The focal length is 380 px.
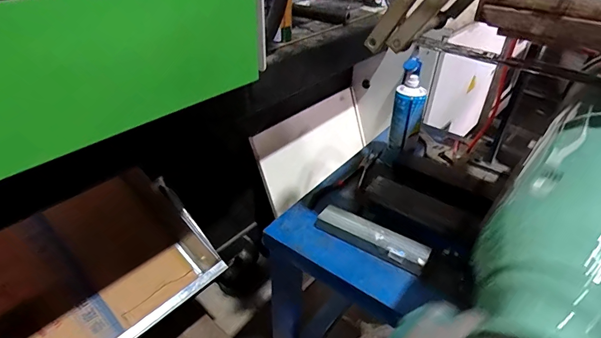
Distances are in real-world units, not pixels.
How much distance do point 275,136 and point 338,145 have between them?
0.334 m

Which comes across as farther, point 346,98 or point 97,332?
point 346,98

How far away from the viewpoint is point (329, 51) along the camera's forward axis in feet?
3.750

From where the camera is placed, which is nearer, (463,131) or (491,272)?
(491,272)

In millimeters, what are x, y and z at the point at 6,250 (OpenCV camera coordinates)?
(-672, 187, 871)

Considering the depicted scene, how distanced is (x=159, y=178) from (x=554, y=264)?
92.5 centimetres

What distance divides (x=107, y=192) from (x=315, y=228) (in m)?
0.618

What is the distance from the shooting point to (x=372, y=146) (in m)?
0.965

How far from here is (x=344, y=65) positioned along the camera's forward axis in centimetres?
133.1

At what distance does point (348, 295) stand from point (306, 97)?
0.644m

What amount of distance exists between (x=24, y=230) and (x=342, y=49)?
3.239ft

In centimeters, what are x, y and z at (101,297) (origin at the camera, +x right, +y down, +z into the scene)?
(-50.3, 32.5, 96.1)

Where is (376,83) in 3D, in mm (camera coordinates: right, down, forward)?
(303, -342, 1516)

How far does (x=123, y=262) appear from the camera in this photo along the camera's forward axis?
114.2 cm

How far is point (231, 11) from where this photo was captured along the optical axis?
2.411 feet

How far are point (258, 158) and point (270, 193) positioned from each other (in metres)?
0.148

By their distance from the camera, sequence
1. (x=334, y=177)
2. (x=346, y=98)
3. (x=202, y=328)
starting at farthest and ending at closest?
1. (x=346, y=98)
2. (x=202, y=328)
3. (x=334, y=177)

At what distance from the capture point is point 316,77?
3.917 feet

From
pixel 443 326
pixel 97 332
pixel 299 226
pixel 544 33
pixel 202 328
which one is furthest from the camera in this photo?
pixel 202 328

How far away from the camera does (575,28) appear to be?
0.383m

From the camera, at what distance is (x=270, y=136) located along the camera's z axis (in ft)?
4.060

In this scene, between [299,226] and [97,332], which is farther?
[97,332]

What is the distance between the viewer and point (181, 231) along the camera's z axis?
124.1 centimetres
